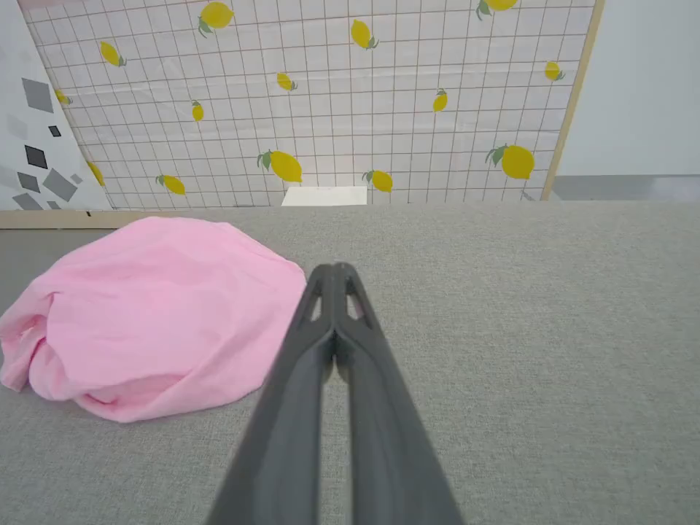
Query: Estimate the distance between the camera and the spot at pixel column 325, row 127.
Result: The depth is 873 mm.
Query: Quick one: depth of the spot at pixel column 442, row 146?
Result: Roughly 893 mm from the viewpoint.
Query: Can you tell me which is farther away, the spot at pixel column 261, row 356 or the spot at pixel column 627, row 91?
Result: It's the spot at pixel column 627, row 91.
Query: Report the point-to-point distance between the spot at pixel column 261, row 356 and the spot at pixel column 442, row 146.
Result: Around 784 mm, point to point.
